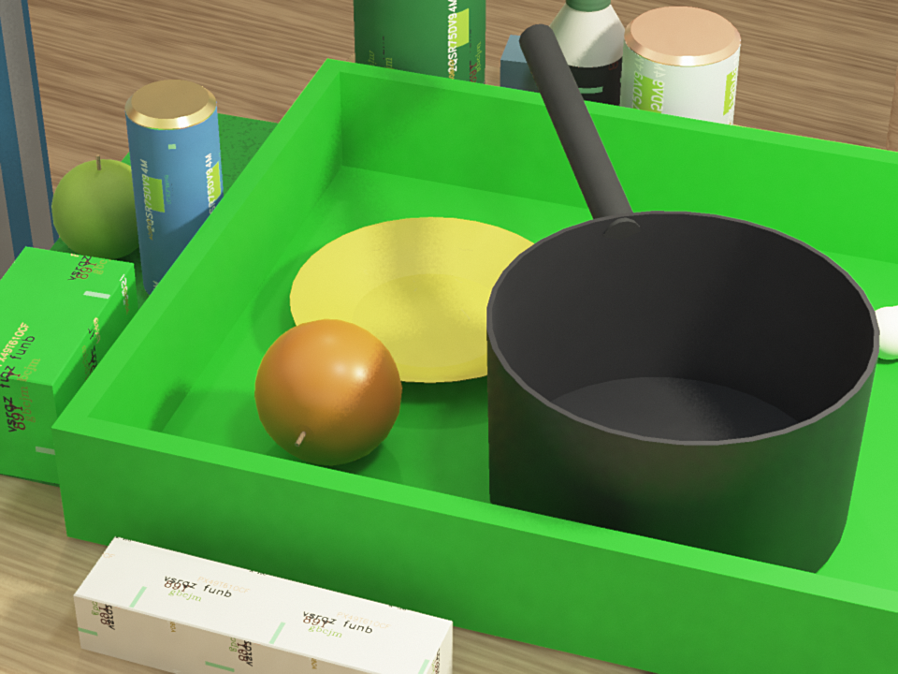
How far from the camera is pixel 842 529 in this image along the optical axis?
3.618 ft

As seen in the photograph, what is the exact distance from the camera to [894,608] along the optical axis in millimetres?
973

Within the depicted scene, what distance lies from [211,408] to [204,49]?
206.4 centimetres

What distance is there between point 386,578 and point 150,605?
0.120 m

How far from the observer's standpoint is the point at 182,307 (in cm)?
118.3

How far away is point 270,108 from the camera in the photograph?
3059mm

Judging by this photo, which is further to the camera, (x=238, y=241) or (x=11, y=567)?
(x=238, y=241)

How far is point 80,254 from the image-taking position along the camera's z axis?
1312 mm

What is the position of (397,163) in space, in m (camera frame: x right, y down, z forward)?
(-0.034, -0.115, 1.395)

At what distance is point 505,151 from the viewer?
136.3 centimetres

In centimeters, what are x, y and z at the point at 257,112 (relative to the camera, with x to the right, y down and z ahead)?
(-27.7, -32.4, 304.9)

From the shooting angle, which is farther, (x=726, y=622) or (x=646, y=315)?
(x=646, y=315)

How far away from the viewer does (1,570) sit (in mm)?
1105

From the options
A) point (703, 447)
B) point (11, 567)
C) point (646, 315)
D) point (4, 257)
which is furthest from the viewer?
point (4, 257)

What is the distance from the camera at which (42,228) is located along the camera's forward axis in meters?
1.824

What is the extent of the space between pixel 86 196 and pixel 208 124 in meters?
0.115

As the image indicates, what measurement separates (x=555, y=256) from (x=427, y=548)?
190mm
